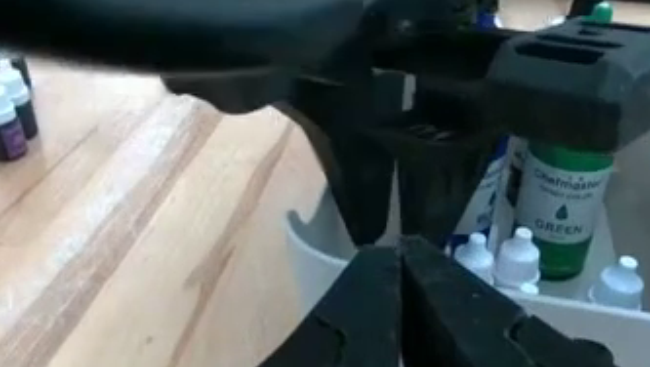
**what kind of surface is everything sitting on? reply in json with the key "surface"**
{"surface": "light wooden tabletop"}

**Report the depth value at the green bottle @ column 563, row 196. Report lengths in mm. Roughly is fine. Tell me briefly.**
Close to 254 millimeters.

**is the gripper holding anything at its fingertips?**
nothing that can be seen

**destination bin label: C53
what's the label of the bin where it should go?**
C53

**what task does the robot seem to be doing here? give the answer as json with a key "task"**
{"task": "sorting or handling small bottles in a white container"}

